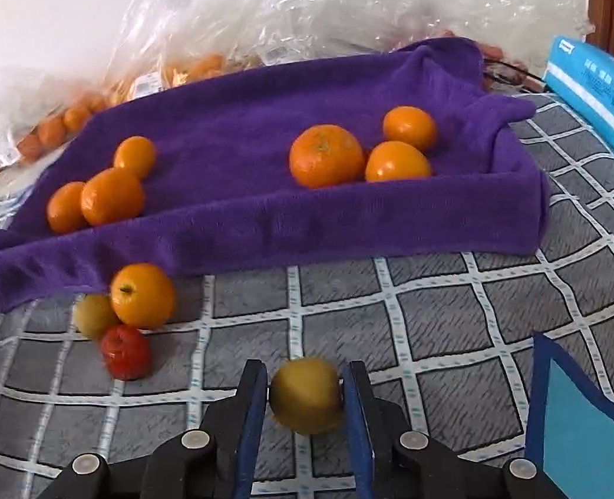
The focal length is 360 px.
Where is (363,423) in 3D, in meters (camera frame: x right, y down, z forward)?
(0.014, 0.042, 0.080)

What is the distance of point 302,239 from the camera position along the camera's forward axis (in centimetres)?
16.7

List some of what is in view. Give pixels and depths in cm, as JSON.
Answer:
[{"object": "red fruit", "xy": [126, 350], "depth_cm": 13.7}, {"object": "yellow-green fruit", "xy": [94, 316], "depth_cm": 15.3}, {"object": "purple towel", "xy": [241, 124], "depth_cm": 29.0}]

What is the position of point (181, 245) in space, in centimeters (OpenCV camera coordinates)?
(-5.9, -0.3, 16.6)

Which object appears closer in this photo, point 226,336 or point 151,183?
point 226,336

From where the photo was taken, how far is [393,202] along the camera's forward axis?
15.6 cm

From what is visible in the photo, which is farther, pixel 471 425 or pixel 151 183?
pixel 151 183

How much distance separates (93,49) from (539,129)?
1.823ft

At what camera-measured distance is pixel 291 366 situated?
10.8 centimetres

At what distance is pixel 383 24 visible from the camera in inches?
11.90

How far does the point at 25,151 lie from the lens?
0.348m

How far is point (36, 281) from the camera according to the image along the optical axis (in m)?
0.180

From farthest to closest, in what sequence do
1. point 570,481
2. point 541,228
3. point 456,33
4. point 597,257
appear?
point 456,33, point 541,228, point 597,257, point 570,481

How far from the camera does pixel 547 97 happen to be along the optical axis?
0.848ft

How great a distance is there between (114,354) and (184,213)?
7.1 cm

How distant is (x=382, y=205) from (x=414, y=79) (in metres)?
0.182

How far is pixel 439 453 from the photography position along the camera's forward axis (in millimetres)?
66

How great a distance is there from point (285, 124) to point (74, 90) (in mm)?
343
